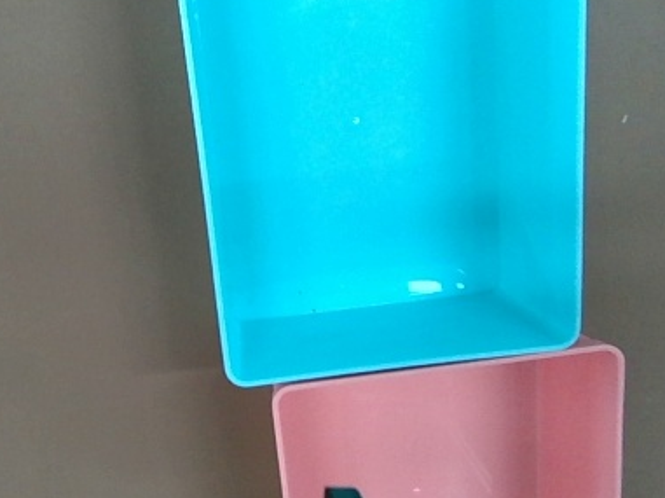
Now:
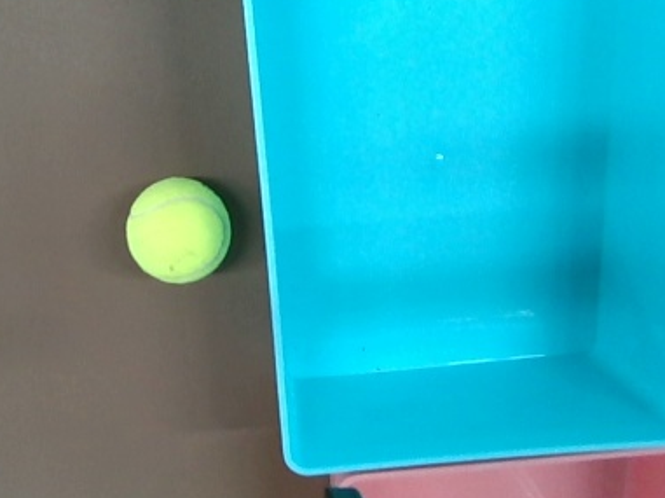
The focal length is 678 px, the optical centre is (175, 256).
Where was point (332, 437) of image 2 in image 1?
[270, 360]
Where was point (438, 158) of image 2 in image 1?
[356, 120]
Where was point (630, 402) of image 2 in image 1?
[524, 323]
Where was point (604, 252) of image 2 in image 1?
[501, 200]
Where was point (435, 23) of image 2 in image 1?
[345, 6]
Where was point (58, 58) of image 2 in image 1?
[28, 41]
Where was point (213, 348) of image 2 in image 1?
[169, 296]
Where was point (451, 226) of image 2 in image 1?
[369, 181]
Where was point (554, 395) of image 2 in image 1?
[461, 322]
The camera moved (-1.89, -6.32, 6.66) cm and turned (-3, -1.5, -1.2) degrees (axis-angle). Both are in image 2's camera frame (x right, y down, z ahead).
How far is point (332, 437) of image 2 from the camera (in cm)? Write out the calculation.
Same point in image 1: (270, 360)
Lens distortion: small
Without the rotation = (270, 360) rotated by (3, 1.5, 1.2) degrees = (286, 326)
Parallax in y = 326 − 437 = -111 px
Pixels from centre = 326 − 256 = 70 px
Depth = (focal length × move down − pixels from centre × move ahead) / parallax = (678 × (-6.32) − 70 × 6.66) / (-111) = (-4284.96 − 466.2) / (-111) = -4751.16 / (-111) = 42.8 cm
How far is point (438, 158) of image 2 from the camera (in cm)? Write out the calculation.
Same point in image 1: (356, 120)
Lens distortion: small
Without the rotation = (356, 120) rotated by (3, 1.5, 1.2) degrees = (381, 86)
Parallax in y = 86 − 158 = -72 px
Pixels from centre = 86 − 256 = -170 px
Depth = (focal length × move down − pixels from centre × move ahead) / parallax = (678 × (-6.32) − (-170) × 6.66) / (-72) = (-4284.96 − (-1132.2)) / (-72) = -3152.76 / (-72) = 43.8 cm
